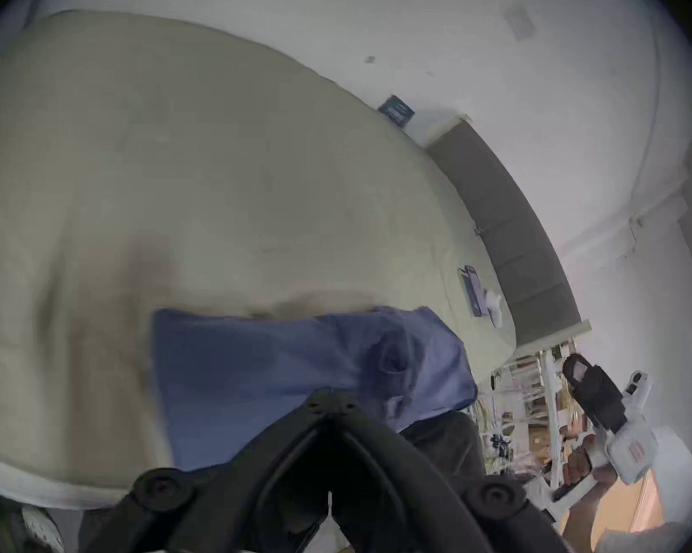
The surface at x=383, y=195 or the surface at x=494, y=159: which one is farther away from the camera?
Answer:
The surface at x=494, y=159
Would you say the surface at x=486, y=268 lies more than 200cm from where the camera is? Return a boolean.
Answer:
False
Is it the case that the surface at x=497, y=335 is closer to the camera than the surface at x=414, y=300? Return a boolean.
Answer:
False
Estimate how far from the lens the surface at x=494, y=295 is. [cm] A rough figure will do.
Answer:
75cm
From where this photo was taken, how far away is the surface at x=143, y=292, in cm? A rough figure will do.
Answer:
14cm
